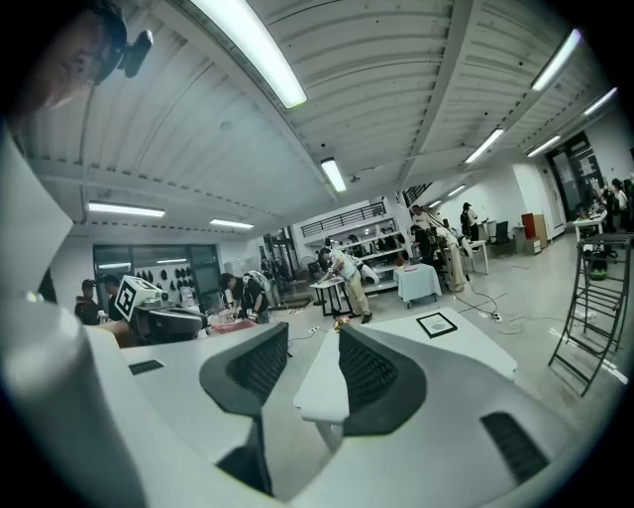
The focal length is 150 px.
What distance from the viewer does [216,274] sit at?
432.0cm

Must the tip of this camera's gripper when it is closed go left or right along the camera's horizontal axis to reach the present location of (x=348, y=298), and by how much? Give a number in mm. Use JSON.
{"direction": "right", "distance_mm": 623}

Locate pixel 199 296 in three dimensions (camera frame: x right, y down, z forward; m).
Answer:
(-3.399, 1.297, 3.557)

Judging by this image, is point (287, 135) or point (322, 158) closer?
point (287, 135)

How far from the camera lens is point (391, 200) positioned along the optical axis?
396.4 centimetres

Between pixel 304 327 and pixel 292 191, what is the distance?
9.867 ft

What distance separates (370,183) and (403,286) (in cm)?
285.9

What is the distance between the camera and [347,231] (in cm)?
402.3

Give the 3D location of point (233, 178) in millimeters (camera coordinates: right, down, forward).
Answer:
(-1425, -1230, 2185)

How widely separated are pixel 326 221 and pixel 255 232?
2509 millimetres

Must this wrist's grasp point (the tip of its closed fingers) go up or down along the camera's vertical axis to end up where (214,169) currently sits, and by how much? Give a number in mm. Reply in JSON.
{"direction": "up", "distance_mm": 1276}

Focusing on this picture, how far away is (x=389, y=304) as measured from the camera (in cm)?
288.4

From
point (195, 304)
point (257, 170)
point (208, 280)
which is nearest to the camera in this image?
point (257, 170)

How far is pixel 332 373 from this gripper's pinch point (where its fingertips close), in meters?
0.659

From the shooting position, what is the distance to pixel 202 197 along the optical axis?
91.56 inches

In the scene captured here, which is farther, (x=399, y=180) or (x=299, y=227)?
(x=299, y=227)

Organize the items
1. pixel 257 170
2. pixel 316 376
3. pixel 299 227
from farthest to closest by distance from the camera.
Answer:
pixel 299 227 → pixel 257 170 → pixel 316 376

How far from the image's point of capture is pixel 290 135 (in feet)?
4.702

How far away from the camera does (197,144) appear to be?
4.176 feet

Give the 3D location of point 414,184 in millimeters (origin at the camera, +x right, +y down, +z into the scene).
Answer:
(2828, -1959, 3724)

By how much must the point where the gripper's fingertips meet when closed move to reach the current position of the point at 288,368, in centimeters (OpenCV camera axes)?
(-38.1, 151.8, 157.7)

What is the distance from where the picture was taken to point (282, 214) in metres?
4.677

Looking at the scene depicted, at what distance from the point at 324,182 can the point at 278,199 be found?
52.06 inches

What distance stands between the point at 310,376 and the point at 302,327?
8.456 ft

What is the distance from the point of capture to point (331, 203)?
4.451 metres

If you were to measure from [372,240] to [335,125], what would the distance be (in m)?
2.688
